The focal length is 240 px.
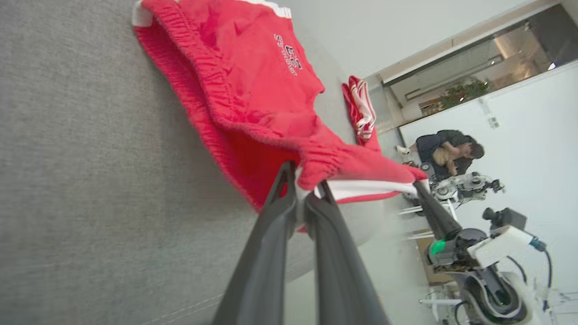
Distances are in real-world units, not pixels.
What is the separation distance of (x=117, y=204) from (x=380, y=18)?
1056 mm

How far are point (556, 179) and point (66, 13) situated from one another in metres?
4.116

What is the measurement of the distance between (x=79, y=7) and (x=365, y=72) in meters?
1.267

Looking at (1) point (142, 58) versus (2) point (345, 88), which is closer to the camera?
(1) point (142, 58)

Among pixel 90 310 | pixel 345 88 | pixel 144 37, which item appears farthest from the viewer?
pixel 345 88

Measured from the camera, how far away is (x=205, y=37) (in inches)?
8.21

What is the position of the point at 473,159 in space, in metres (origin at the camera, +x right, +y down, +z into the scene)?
(2.408, -0.037, 2.992)

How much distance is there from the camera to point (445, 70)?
3.922m

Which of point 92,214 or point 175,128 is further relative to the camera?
point 175,128

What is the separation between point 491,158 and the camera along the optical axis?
10.116ft

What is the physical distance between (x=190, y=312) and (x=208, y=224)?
0.061 m

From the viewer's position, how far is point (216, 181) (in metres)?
0.197

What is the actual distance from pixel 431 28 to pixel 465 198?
7.971ft

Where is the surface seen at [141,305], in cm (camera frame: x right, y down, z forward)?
(-9.0, 8.8, 14.4)

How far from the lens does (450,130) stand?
128.26 inches

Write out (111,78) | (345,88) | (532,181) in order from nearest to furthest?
(111,78)
(345,88)
(532,181)

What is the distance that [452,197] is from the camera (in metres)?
2.643

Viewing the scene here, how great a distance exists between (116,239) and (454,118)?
4.453 m

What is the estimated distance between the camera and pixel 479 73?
3.638m

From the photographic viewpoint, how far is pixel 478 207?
290.0 centimetres

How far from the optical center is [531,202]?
269.1cm

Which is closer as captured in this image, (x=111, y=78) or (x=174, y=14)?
(x=111, y=78)

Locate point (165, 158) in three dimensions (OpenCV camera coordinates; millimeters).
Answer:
(-86, -3, 165)
